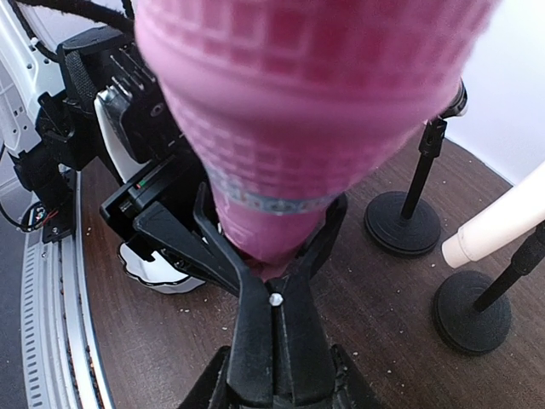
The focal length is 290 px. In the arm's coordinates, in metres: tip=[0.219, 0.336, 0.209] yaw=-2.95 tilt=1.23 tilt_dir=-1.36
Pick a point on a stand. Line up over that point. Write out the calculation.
Stand: at (472, 308)
Where the gripper would land: (281, 357)
Error right in the picture ≈ 0.213 m
Error up in the picture ≈ 0.078 m
Picture right, in the arm's axes = (cos(yaw), sin(yaw)) = (cos(-2.95), sin(-2.95)) = (-0.982, -0.190)
Picture up, in the arm's axes = (-sin(yaw), cos(yaw)) = (0.190, -0.982)
Move = error right × picture right + error up × picture up = 0.213 × (-0.982, -0.190) + 0.078 × (0.190, -0.982) = (-0.194, -0.117) m
New position = tip + move = (0.219, 0.336) + (-0.194, -0.117) = (0.025, 0.219) m
Distance to move = √((-0.194)² + (-0.117)²) = 0.227 m
Lined up to begin with (within 0.02 m)? 0.227 ≥ 0.02, so no
